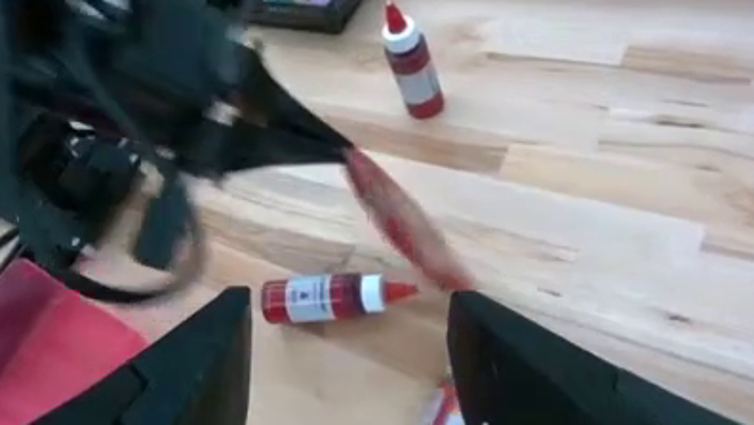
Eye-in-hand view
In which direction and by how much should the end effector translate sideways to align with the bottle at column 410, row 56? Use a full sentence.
The left/right gap between the gripper fingers and the bottle at column 410, row 56 measures 83 millimetres right.

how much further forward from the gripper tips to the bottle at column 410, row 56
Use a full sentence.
The axial distance from the jaws to the bottle at column 410, row 56 is 421 millimetres.

